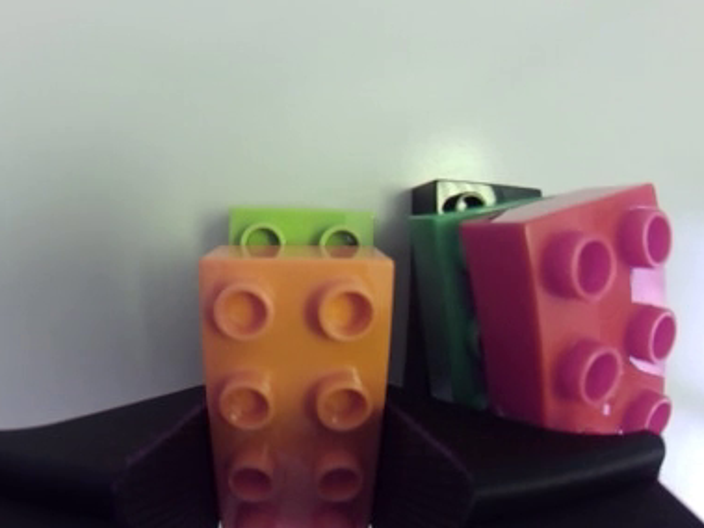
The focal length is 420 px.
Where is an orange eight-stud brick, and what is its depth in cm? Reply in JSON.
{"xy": [288, 400], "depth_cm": 7.7}
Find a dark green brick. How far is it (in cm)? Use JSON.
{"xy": [439, 316], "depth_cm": 7.9}
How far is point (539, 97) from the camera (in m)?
0.11
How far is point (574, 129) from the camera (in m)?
0.11
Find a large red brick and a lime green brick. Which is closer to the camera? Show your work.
Large red brick: pixel (569, 316), depth ~ 5.1 cm
Lime green brick: pixel (303, 233), depth ~ 9.2 cm
Comparison: 5.1 < 9.2
Closer to the camera: large red brick
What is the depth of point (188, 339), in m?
0.11
